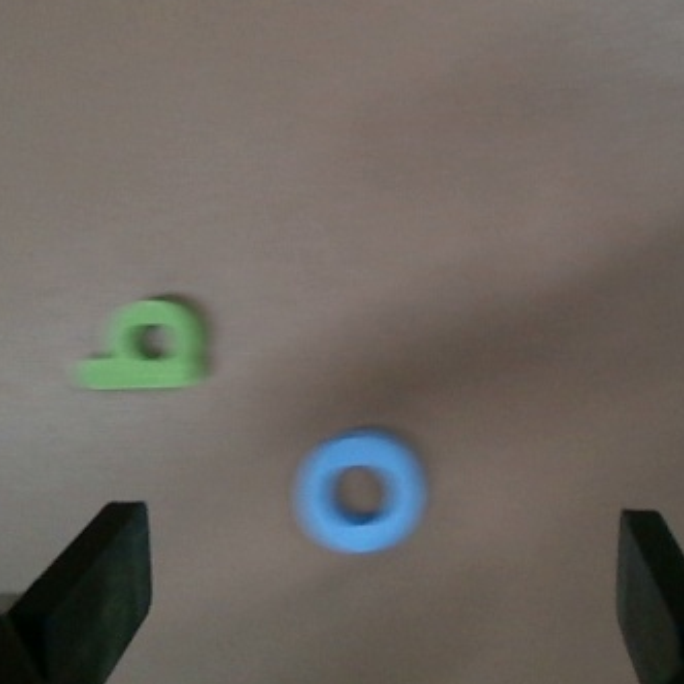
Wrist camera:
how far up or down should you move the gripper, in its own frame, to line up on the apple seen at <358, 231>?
No apple in this image.
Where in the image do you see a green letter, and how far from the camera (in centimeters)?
<145, 345>, 22.2 cm
